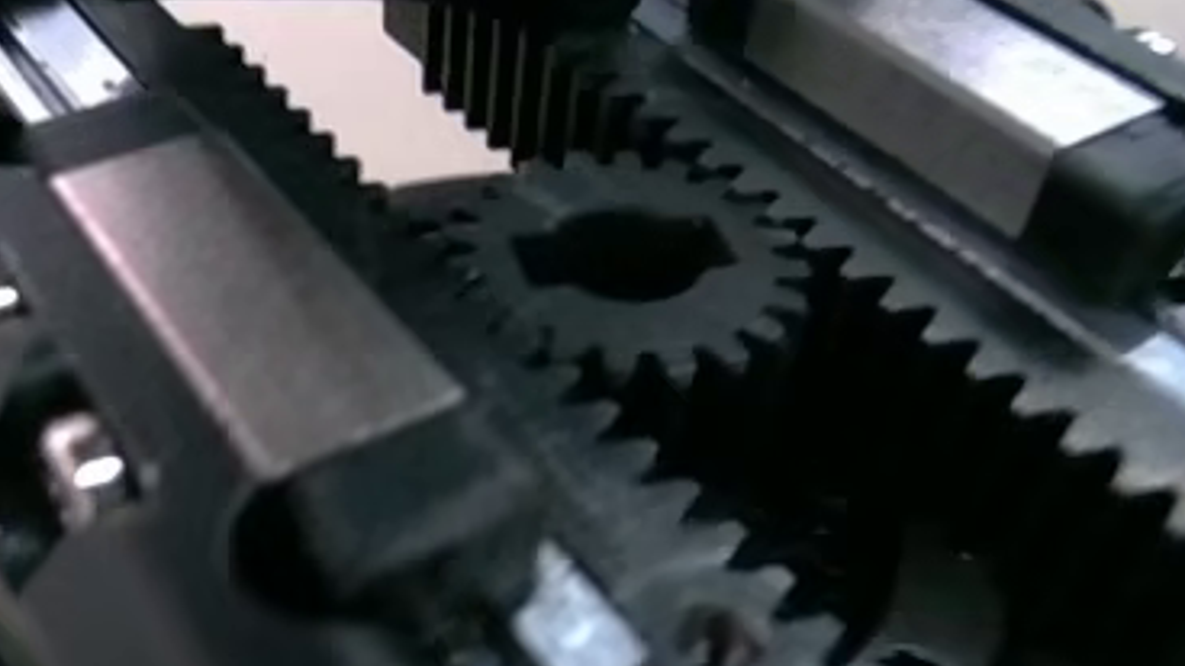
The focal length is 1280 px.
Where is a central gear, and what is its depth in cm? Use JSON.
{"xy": [610, 265], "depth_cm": 6.8}
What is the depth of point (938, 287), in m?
0.064
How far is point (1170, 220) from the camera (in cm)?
6.1
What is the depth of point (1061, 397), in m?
0.059
